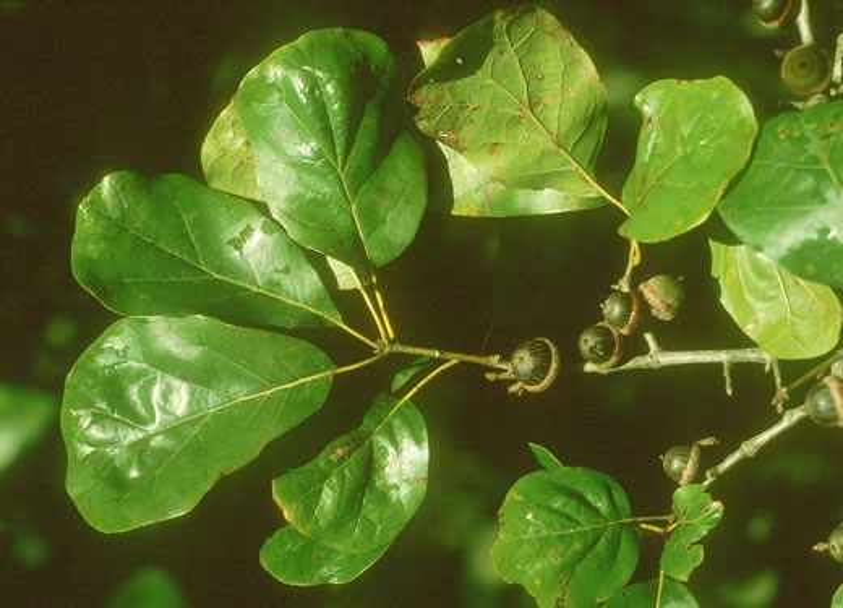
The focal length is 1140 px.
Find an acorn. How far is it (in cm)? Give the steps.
Position in the image: (684, 461)
Opposite edges: (668, 475), (714, 438)
Size in pixels = √((714 - 668)² + (475 - 438)²) = 59 px
Physical size ≈ 1.6 cm
Depth = focal length · physical size / size in pixels = 1140 · 1.6 / 59 = 30.9 cm
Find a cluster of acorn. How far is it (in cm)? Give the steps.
Position in the image: (629, 316)
Opposite edges: (582, 355), (681, 278)
Size in pixels = √((681 - 582)² + (355 - 278)²) = 125 px
Physical size ≈ 3.3 cm
Depth = focal length · physical size / size in pixels = 1140 · 3.3 / 125 = 30.1 cm
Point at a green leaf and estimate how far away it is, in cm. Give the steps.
Position in the image: (179, 414)
Opposite edges: (68, 466), (312, 346)
Size in pixels = √((312 - 68)² + (466 - 346)²) = 272 px
Physical size ≈ 6.7 cm
Depth = focal length · physical size / size in pixels = 1140 · 6.7 / 272 = 28.1 cm
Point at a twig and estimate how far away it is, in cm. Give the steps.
Position in the image: (756, 443)
Opposite edges: (702, 482), (804, 407)
Size in pixels = √((804 - 702)² + (482 - 407)²) = 127 px
Physical size ≈ 3.1 cm
Depth = focal length · physical size / size in pixels = 1140 · 3.1 / 127 = 27.8 cm
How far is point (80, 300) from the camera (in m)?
0.343
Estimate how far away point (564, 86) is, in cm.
27.7
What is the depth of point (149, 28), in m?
0.327
